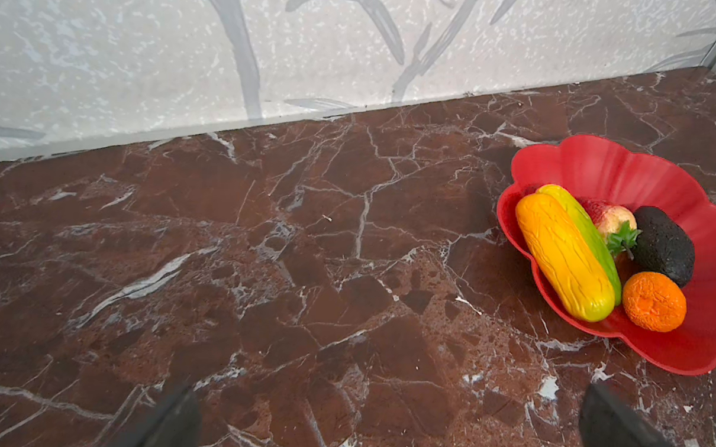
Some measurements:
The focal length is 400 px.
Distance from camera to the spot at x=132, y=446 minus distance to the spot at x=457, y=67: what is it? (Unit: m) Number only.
-0.480

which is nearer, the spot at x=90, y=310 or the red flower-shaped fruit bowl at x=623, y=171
spot at x=90, y=310

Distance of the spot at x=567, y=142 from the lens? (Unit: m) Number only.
0.445

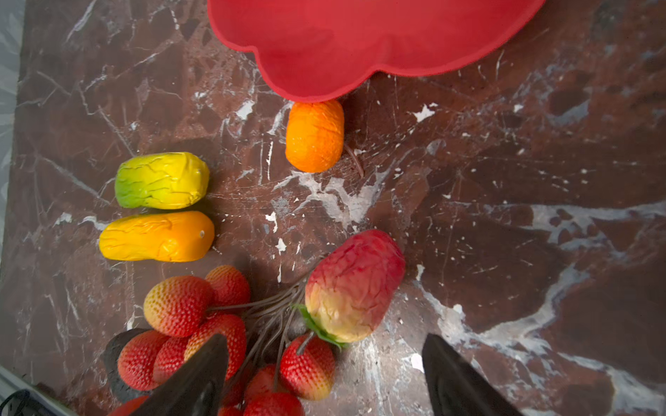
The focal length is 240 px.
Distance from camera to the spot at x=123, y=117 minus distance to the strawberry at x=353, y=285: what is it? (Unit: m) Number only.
0.158

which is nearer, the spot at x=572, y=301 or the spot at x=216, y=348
spot at x=216, y=348

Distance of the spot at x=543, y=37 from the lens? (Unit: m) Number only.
0.146

